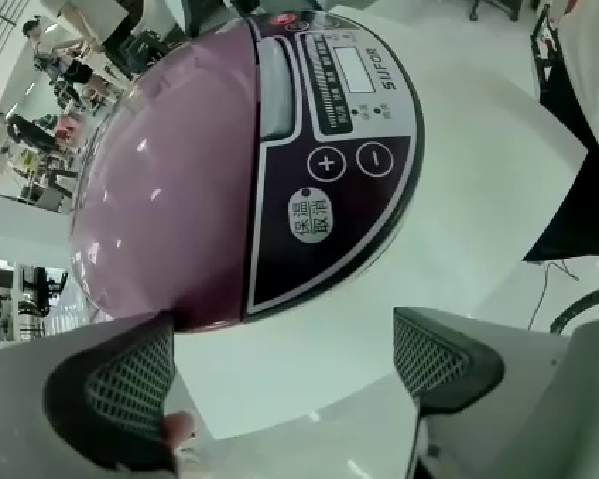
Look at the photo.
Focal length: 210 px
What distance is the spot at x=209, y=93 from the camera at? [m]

0.09m

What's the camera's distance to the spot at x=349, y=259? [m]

0.08m

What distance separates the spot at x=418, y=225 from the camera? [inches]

10in

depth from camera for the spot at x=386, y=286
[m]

0.27m

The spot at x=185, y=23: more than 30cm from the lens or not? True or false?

False

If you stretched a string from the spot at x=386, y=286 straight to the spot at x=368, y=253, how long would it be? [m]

0.21m

